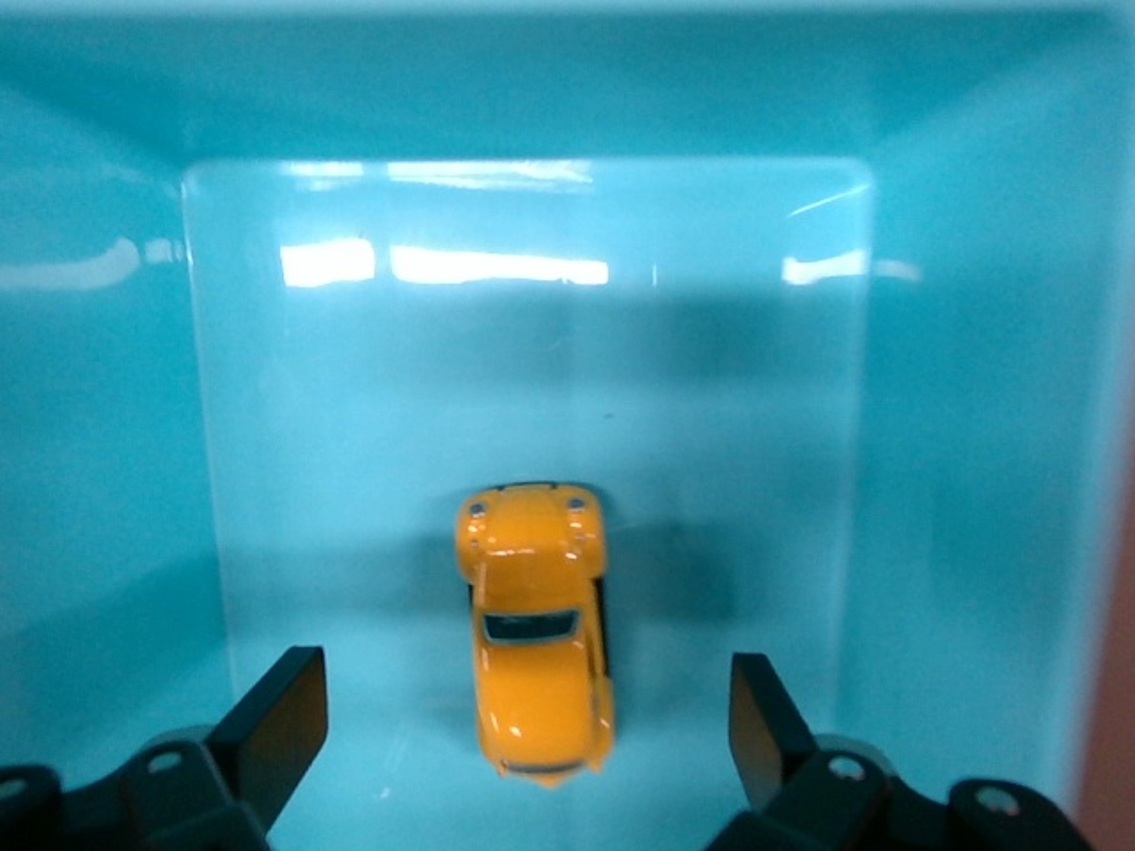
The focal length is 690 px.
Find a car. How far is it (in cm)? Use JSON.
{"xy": [538, 648], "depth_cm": 21.0}
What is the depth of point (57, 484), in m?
0.176
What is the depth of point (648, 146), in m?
0.204
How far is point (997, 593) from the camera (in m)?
0.172
